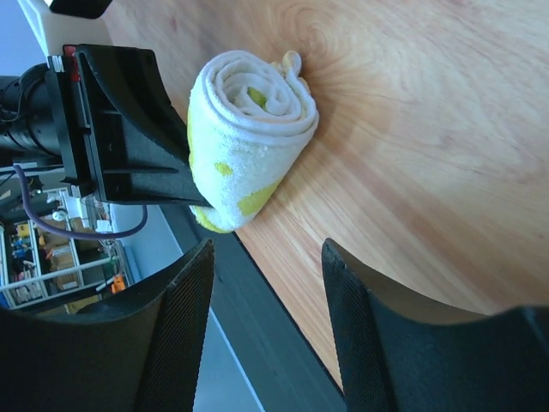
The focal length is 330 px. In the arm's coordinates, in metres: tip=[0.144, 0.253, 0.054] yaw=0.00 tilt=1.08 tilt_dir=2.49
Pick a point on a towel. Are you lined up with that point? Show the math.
Towel: pixel (252, 118)
Where the gripper would land if lowered straight down: (341, 228)
Error right in the image ≈ -0.016 m
Error up in the image ≈ 0.056 m
Image right, in the arm's axes = (cos(yaw), sin(yaw)) = (cos(0.00), sin(0.00)) = (1.000, 0.000)
Image up, in the arm's axes = (-sin(yaw), cos(yaw)) = (0.000, 1.000)
Move = error right * image right + error up * image up = -0.016 * (1.000, 0.000) + 0.056 * (0.000, 1.000) = (-0.016, 0.056) m
Goal = tip + move = (0.144, 0.253) + (-0.016, 0.056) = (0.128, 0.309) m
Length of the move = sqrt((-0.016)^2 + 0.056^2) = 0.058 m
Lined up (within 0.02 m)? 0.058 >= 0.02, so no
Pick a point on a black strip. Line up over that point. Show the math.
Black strip: pixel (288, 377)
Where the gripper would land if lowered straight down: (341, 228)
Error right in the image ≈ -0.043 m
Error up in the image ≈ -0.134 m
Image right, in the arm's axes = (cos(yaw), sin(yaw)) = (cos(0.00), sin(0.00)) = (1.000, 0.000)
Image up, in the arm's axes = (-sin(yaw), cos(yaw)) = (0.000, 1.000)
Move = error right * image right + error up * image up = -0.043 * (1.000, 0.000) + (-0.134) * (0.000, 1.000) = (-0.043, -0.134) m
Goal = tip + move = (0.144, 0.253) + (-0.043, -0.134) = (0.101, 0.119) m
Length of the move = sqrt((-0.043)^2 + (-0.134)^2) = 0.141 m
Lined up before moving (within 0.02 m)? 0.141 >= 0.02, so no
